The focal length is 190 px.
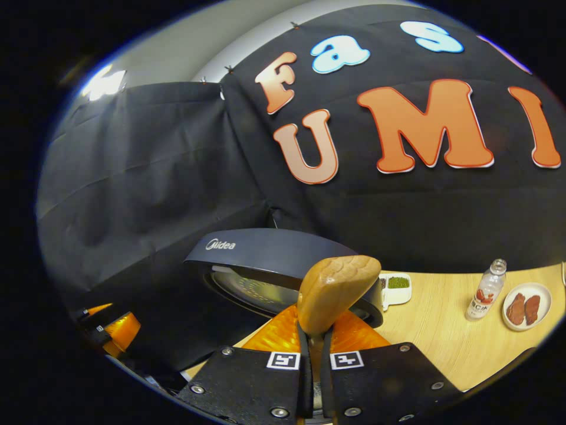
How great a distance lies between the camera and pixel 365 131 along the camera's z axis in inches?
20.11

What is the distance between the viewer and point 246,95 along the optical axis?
32.41 inches

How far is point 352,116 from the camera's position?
51.7 centimetres

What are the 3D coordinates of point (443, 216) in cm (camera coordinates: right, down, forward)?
(48.5, 1.1, 42.6)

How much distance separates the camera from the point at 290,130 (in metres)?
0.724

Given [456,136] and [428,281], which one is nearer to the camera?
[456,136]

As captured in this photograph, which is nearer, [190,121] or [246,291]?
[246,291]

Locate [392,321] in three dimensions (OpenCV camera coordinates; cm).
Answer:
(27.2, 32.5, 35.4)

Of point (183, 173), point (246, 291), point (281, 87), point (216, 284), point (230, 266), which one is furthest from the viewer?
point (183, 173)

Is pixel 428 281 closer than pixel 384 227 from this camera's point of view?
Yes

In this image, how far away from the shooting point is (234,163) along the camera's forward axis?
3.273ft

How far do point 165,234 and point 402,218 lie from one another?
3.218ft

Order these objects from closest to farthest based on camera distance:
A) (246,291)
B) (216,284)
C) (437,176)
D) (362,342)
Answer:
(362,342)
(216,284)
(246,291)
(437,176)

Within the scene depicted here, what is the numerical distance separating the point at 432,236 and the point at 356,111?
531mm

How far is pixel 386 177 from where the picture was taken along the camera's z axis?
0.526 m

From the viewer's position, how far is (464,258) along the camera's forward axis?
0.393 m

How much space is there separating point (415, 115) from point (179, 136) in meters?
1.030

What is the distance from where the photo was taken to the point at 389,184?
52.8 centimetres

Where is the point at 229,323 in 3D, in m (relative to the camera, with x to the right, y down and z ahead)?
(-0.356, 0.744, 0.927)

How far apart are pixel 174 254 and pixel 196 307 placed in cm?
35.4

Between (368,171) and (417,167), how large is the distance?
0.554 ft

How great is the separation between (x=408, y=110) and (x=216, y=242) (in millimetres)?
588

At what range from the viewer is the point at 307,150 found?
0.708 metres
